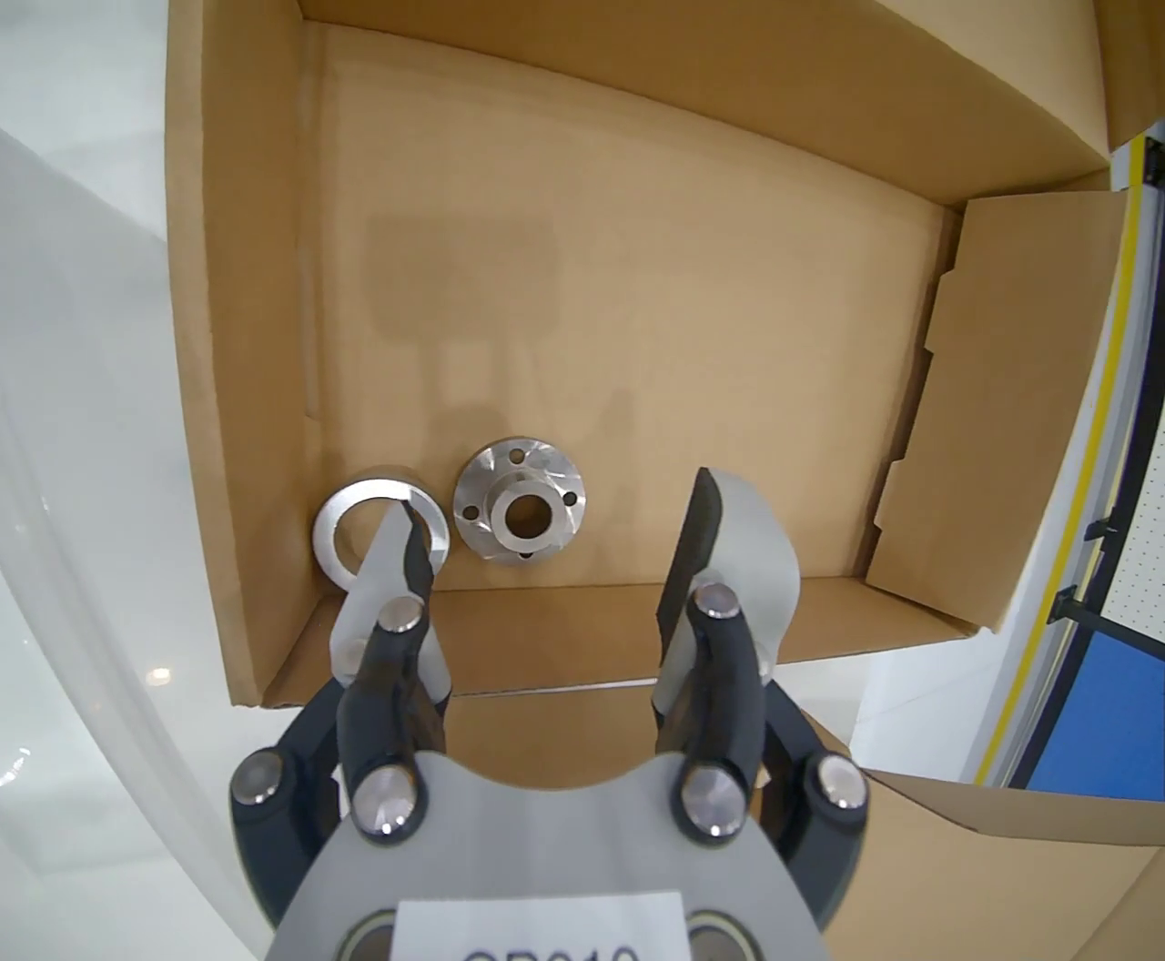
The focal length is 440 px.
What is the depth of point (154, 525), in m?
0.159
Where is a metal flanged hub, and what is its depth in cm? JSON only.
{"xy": [520, 499], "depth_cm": 18.5}
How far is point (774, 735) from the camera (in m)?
0.074
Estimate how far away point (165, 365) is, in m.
0.146
